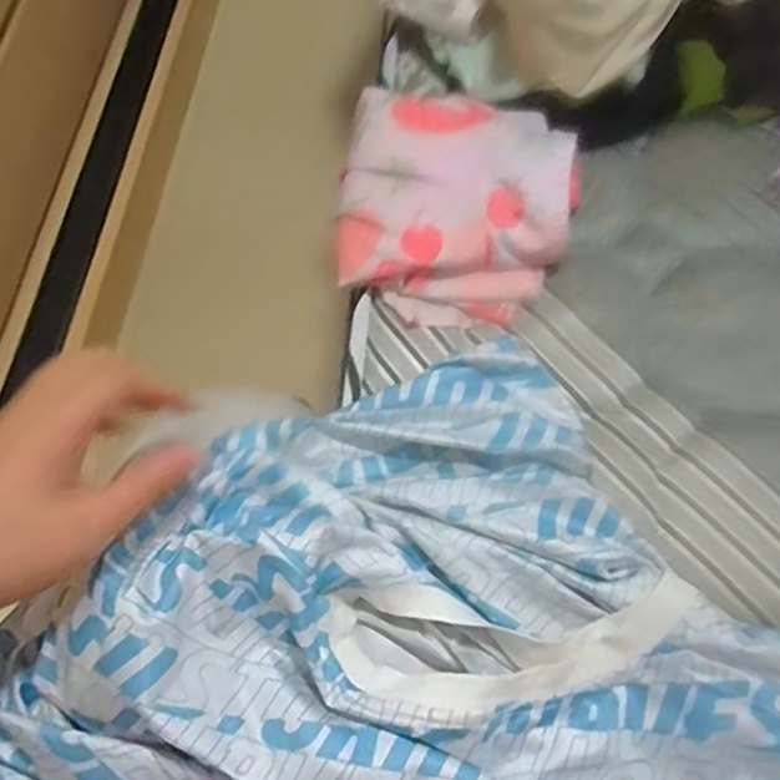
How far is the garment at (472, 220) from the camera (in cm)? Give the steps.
Edge pixels: (339, 200), (578, 200)
Real size ≈ 16.5 cm
Size in the image = 578 − 339 = 239 px
Focal length ≈ 730 px
Distance from the camera = focal length × real size ÷ size in the image = 730 × 16.5 ÷ 239 = 50.4 cm
